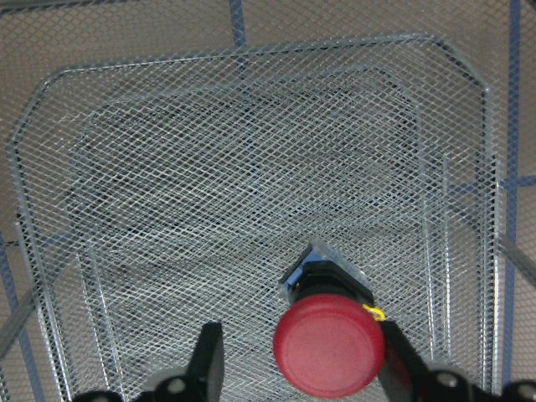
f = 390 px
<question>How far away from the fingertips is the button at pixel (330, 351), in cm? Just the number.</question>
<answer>2.6</answer>
